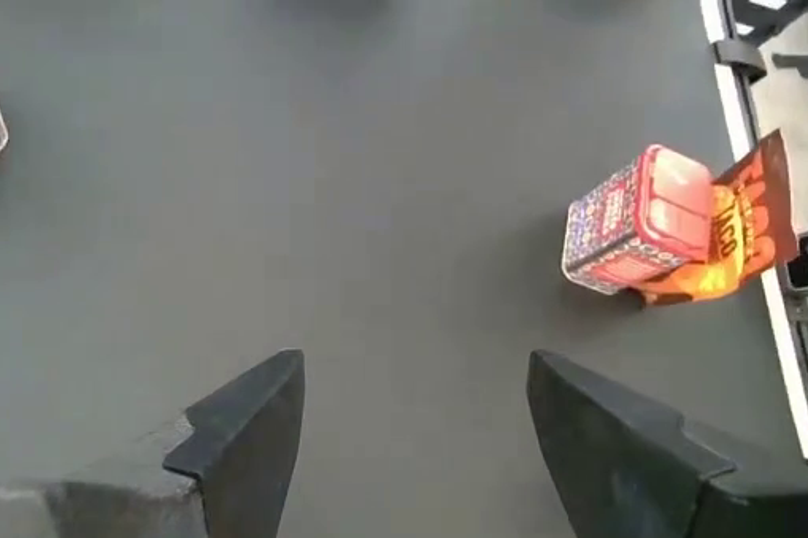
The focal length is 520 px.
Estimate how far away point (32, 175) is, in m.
0.296
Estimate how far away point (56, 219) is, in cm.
29.2
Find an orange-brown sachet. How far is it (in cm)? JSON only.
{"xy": [754, 243], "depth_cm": 28.3}
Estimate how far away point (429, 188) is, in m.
0.359
